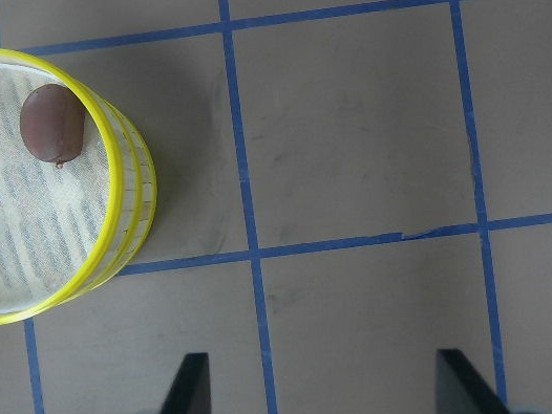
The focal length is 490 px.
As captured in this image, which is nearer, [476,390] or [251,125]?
[476,390]

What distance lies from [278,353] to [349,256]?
0.411ft

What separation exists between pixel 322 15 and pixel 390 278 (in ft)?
0.918

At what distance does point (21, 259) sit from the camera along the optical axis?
16.55 inches

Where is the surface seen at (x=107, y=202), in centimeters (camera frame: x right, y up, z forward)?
(-14.3, 0.4, 41.7)

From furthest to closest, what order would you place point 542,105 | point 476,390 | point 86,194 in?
point 542,105, point 86,194, point 476,390

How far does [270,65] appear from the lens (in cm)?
49.4

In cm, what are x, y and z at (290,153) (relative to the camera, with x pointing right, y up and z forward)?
(1.5, 5.5, 49.8)

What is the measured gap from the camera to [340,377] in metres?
0.507

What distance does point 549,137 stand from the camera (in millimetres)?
488

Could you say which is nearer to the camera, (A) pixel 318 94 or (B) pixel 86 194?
(B) pixel 86 194

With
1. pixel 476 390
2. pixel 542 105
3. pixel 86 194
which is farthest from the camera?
pixel 542 105

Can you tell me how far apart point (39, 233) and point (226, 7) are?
0.282 m

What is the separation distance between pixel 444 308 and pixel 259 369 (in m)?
0.201

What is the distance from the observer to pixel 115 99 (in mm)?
502

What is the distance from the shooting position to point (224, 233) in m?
0.504

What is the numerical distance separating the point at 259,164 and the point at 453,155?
20.0 centimetres

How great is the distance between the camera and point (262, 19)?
19.36 inches

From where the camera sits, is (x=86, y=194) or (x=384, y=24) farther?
(x=384, y=24)

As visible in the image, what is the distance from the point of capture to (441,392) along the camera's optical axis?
14.5 centimetres

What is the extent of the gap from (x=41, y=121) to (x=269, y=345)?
0.994 feet

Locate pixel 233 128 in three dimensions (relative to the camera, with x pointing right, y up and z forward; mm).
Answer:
(-44, 81, 499)

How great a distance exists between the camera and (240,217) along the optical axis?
1.650 ft
